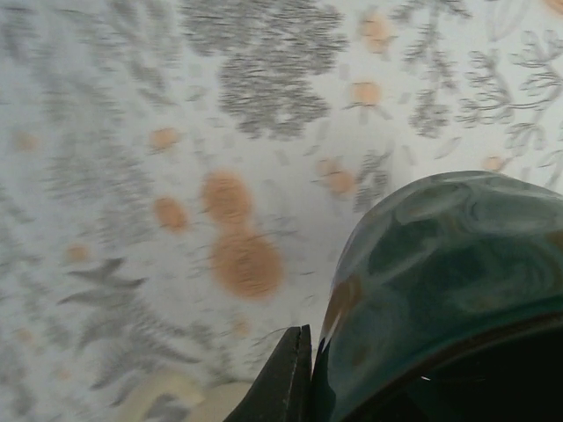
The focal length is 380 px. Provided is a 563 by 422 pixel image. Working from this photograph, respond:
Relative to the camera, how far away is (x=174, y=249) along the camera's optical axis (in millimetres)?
245

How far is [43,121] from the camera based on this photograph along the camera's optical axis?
0.814 feet

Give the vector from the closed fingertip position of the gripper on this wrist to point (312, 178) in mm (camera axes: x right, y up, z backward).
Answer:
(6, 52, -112)

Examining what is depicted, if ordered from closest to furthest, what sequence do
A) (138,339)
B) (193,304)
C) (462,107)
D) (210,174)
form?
(462,107)
(210,174)
(193,304)
(138,339)

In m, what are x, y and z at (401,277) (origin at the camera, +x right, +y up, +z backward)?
(0.025, -0.014, -0.076)

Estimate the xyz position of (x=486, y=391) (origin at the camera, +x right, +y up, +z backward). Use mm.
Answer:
(67, -60, -119)

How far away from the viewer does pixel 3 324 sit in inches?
12.24

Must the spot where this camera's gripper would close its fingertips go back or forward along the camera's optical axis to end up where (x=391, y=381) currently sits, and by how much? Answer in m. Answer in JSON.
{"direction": "back", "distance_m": 0.038}

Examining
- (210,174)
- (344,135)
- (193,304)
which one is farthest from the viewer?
(193,304)

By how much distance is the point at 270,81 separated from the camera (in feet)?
0.653

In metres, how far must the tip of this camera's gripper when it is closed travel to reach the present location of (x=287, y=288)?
0.135

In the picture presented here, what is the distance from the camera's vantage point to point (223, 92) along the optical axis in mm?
208

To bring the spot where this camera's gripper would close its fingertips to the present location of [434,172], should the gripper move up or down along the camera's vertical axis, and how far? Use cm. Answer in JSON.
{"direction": "up", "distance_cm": 5.4}

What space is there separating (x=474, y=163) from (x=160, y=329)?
0.223 metres

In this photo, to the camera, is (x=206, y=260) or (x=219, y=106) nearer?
(x=219, y=106)

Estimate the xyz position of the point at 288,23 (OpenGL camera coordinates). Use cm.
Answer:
(0.3, 9.3, -18.9)

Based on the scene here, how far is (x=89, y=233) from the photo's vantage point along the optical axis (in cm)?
26.2

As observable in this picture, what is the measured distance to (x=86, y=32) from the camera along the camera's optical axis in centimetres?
22.3

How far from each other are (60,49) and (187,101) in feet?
0.275

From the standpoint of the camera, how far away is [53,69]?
236 mm

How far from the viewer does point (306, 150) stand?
20.3 centimetres

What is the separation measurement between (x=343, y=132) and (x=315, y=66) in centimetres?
3.6

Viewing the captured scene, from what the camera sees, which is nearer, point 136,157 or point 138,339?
point 136,157

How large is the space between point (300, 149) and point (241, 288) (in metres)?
0.095

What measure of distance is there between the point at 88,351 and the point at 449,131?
0.288 metres

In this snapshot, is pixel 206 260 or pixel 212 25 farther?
pixel 206 260

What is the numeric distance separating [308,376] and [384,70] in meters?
0.156
